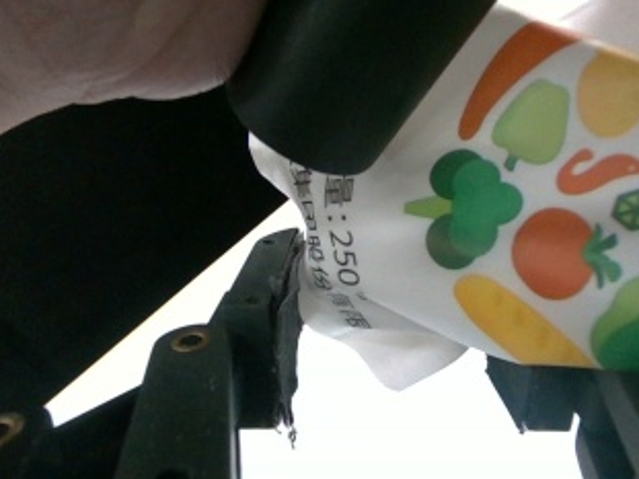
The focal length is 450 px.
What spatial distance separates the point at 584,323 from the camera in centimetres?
6.2

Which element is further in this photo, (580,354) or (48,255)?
(48,255)

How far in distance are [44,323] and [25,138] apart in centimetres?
34.7

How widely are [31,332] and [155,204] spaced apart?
13.00 inches

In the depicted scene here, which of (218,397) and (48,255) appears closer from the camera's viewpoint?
(218,397)

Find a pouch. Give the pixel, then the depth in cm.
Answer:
(574, 198), 6.0 cm

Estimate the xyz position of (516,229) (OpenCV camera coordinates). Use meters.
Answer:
(0.029, -0.002, 0.064)

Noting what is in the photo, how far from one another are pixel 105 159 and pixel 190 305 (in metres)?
0.617

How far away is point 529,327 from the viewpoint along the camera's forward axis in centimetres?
6.7

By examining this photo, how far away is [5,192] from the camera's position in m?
0.835

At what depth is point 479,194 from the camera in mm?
66

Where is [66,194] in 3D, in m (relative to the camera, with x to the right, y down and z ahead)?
(-0.482, -0.087, 0.886)

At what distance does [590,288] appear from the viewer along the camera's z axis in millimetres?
61

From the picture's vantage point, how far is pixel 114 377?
38.1 cm

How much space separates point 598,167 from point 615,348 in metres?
0.026

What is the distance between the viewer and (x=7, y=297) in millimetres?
851

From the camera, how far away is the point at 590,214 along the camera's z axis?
0.197 feet
